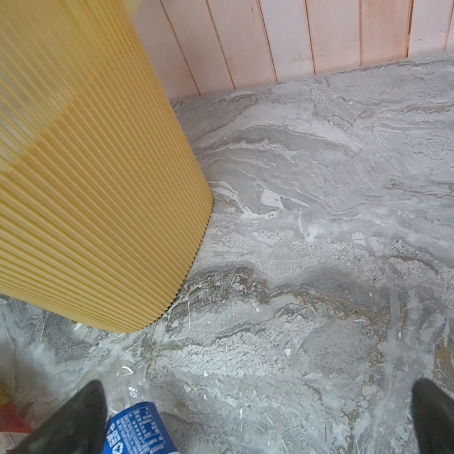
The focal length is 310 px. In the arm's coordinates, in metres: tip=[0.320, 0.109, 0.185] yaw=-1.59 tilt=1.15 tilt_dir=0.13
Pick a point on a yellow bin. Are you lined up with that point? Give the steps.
Yellow bin: pixel (19, 173)
Going straight down, the gripper lands at: (325, 440)
Error right in the picture ≈ -0.129 m
Error up in the picture ≈ 0.108 m
Picture right, in the arm's axes = (cos(yaw), sin(yaw)) = (cos(-1.59), sin(-1.59)) = (-0.019, -1.000)
Picture up, in the arm's axes = (-sin(yaw), cos(yaw)) = (1.000, -0.019)
Move = error right × picture right + error up × picture up = -0.129 × (-0.019, -1.000) + 0.108 × (1.000, -0.019) = (0.110, 0.127) m
Goal = tip + move = (0.320, 0.109) + (0.110, 0.127) = (0.430, 0.236) m
Distance to move = √(0.110² + 0.127²) = 0.168 m
Lined up (within 0.02 m)? 0.168 ≥ 0.02, so no
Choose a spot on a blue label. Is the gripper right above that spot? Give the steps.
Blue label: pixel (138, 443)
Going straight down, the gripper lands at: (325, 440)
Error right in the picture ≈ -0.120 m
Error up in the picture ≈ -0.001 m
Picture right, in the arm's axes = (cos(yaw), sin(yaw)) = (cos(-1.59), sin(-1.59)) = (-0.019, -1.000)
Picture up, in the arm's axes = (-sin(yaw), cos(yaw)) = (1.000, -0.019)
Move = error right × picture right + error up × picture up = -0.120 × (-0.019, -1.000) + (-0.001) × (1.000, -0.019) = (0.001, 0.120) m
Goal = tip + move = (0.320, 0.109) + (0.001, 0.120) = (0.321, 0.229) m
Distance to move = √(0.001² + 0.120²) = 0.120 m
Lined up (within 0.02 m)? 0.120 ≥ 0.02, so no
